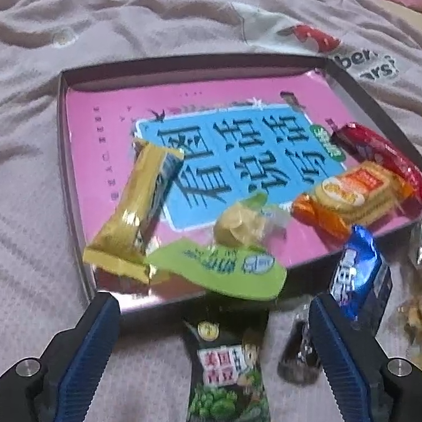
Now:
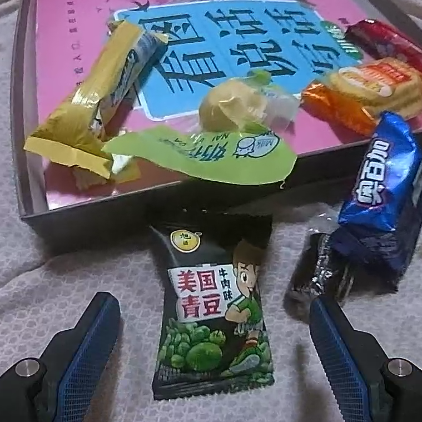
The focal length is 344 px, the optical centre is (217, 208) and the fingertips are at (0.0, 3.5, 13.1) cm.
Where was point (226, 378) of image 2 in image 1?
out of view
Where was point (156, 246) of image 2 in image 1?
[186, 335]
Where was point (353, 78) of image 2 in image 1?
[334, 191]
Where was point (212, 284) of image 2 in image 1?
[227, 361]
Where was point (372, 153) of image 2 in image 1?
[343, 261]
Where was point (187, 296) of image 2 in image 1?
[211, 369]
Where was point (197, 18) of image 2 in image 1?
[206, 130]
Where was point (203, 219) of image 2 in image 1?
[220, 315]
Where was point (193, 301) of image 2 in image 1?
[215, 373]
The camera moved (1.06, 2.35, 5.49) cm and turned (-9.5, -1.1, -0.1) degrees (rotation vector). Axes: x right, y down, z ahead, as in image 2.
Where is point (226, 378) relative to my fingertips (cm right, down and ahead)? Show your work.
In image 1: out of view, so can't triangulate
Estimated depth ≈ 12.0 cm
Right of the camera ≈ 0.3 cm
Down from the camera ≈ 6.5 cm
Offset = (right, down, depth) - fingertips = (0.3, 6.5, 12.0) - (0.0, 3.5, 13.1) = (0.3, 3.0, -1.1) cm
Would closing now pinch that exact spot? no
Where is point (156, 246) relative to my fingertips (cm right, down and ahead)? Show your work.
In image 1: (186, 335)
Lens distortion: small
Corrected for the turn = (186, 335) rotated by (9.5, 1.1, 0.1) degrees = (194, 273)
Parallax in x = 194 - 156 = 38 px
Pixels from centre = 194 - 217 = -23 px
Depth = (focal length * move right - pixels from centre * move ahead) / parallax = (344 * 1.06 - (-23) * 5.49) / 38 = (364.64 - (-126.27)) / 38 = 490.91 / 38 = 12.9 cm
Right of the camera = (x - centre x) * depth / focal length = (156 - 217) * 12.9 / 344 = -2.3 cm
Down from the camera = (y - centre y) * depth / focal length = (246 - 208) * 12.9 / 344 = 1.4 cm
Offset = (right, down, depth) - fingertips = (-2.3, 1.4, 12.9) - (0.0, 3.5, 13.1) = (-2.3, -2.1, -0.2) cm
Would closing now pinch that exact spot? no
